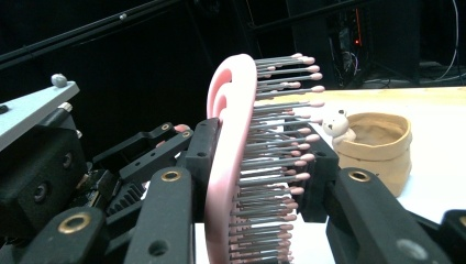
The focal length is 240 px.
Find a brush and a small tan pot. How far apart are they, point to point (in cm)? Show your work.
Brush: at (251, 206), depth ≈ 8.4 cm
Small tan pot: at (377, 152), depth ≈ 23.9 cm
Offset across the image ≈ 14.0 cm
Depth offset = 23.9 − 8.4 = 15.5 cm
Straight-line distance = √(offset across the image² + depth offset²) = √(14.0² + 15.5²) = 20.9 cm
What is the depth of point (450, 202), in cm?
23.9
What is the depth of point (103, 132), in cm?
106.7
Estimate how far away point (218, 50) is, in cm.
143.2
